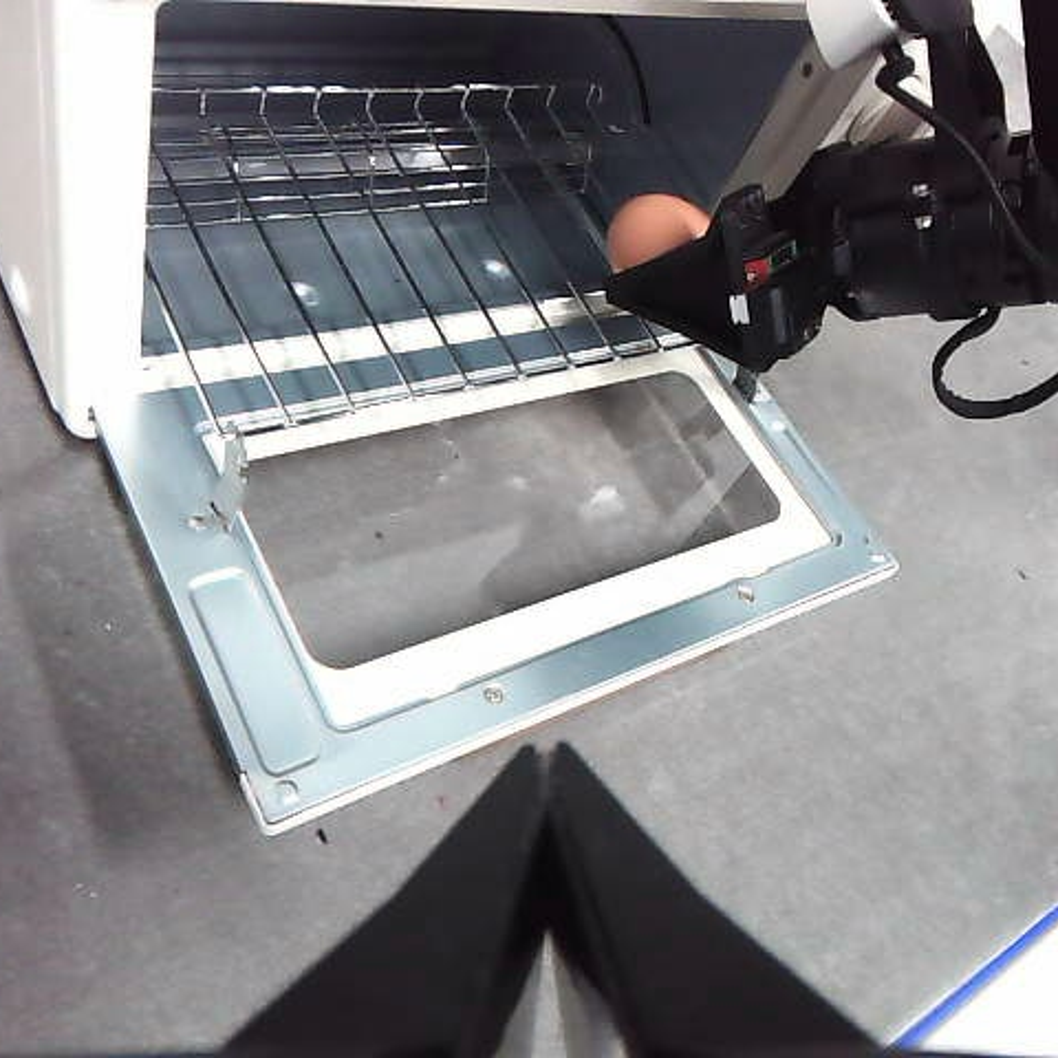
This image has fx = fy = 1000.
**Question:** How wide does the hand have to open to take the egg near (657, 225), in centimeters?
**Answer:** 4.2

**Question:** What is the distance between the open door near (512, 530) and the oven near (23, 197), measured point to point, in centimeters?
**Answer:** 21.9

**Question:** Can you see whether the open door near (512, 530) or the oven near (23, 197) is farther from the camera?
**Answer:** open door

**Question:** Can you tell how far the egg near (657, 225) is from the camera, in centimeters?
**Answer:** 43.4

